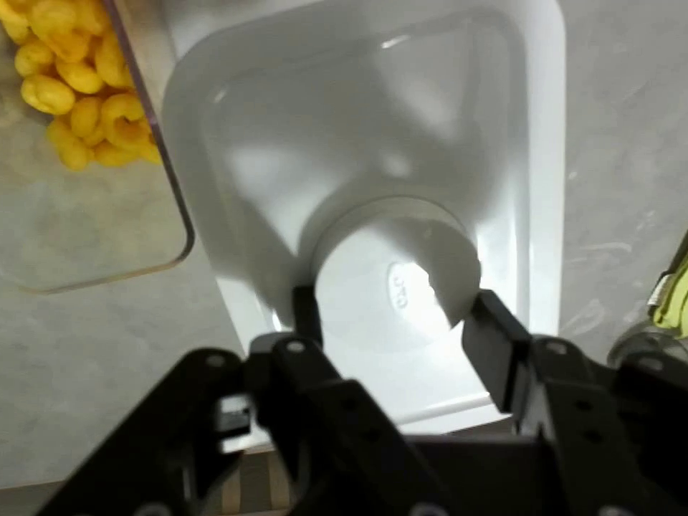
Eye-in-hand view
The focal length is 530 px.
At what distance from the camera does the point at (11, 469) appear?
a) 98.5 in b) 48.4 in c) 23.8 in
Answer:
c)
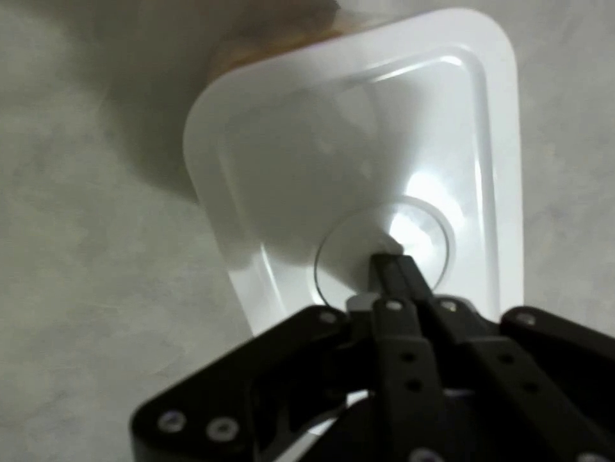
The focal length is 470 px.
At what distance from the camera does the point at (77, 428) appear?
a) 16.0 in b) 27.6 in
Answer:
a)
